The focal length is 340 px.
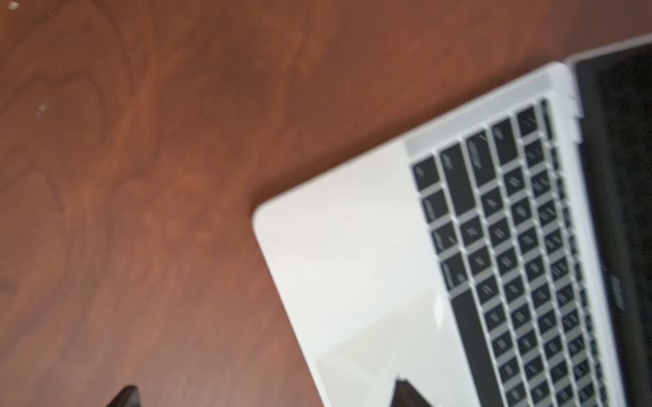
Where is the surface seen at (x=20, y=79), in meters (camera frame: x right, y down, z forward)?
(-0.132, -0.051, 0.128)

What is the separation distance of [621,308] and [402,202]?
7.46 inches

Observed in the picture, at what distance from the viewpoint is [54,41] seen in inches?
5.20

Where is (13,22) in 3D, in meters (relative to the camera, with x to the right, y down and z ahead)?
(-0.133, -0.073, 0.125)

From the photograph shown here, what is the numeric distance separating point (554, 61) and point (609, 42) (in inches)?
1.93

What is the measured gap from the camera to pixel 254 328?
0.184 meters

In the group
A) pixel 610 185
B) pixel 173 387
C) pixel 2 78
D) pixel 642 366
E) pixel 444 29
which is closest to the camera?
pixel 2 78

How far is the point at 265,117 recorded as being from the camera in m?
0.174

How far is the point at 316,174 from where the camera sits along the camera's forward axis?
18.9 cm

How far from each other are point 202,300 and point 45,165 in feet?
0.312

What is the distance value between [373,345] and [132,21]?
8.15 inches

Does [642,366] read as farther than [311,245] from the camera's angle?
Yes

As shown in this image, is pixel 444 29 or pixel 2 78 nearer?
pixel 2 78

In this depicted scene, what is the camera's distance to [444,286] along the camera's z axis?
0.227 m

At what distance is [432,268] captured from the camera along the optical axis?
22.2cm

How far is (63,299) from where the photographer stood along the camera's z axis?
14.4 cm

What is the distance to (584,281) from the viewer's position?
0.273 metres

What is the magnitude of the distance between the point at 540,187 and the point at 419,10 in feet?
0.435

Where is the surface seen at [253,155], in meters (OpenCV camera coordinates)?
(-0.038, -0.023, 0.174)

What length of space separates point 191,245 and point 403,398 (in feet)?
0.386

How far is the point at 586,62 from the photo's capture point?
0.802 ft

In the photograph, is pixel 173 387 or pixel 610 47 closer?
pixel 173 387

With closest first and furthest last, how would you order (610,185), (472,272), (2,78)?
1. (2,78)
2. (472,272)
3. (610,185)
